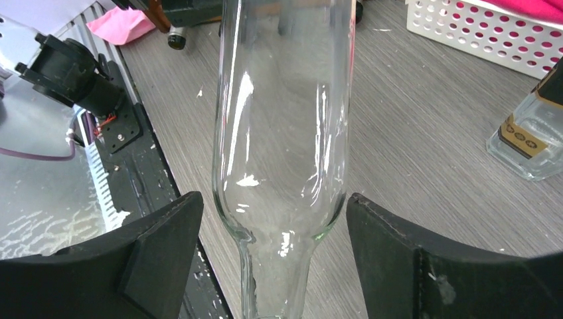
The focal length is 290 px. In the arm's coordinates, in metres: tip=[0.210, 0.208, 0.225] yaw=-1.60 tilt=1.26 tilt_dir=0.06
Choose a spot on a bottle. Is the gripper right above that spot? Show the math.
Bottle: pixel (524, 143)
Going straight down, the gripper lands at: (272, 197)
Offset right in the image ≈ 0.193 m
Offset up in the image ≈ 0.071 m
Image right, in the arm's axes = (cos(yaw), sin(yaw)) = (cos(-1.60), sin(-1.60)) = (-0.029, -1.000)
Image up, in the arm's axes = (-sin(yaw), cos(yaw)) = (1.000, -0.029)
Move = offset right × image right + offset up × image up = 0.193 × (-0.029, -1.000) + 0.071 × (1.000, -0.029) = (0.065, -0.195) m
New position = tip + move = (0.210, 0.208) + (0.065, -0.195) = (0.275, 0.013) m
Length of the move = √(0.065² + (-0.195)²) = 0.206 m
Lined up (within 0.02 m)? 0.206 ≥ 0.02, so no
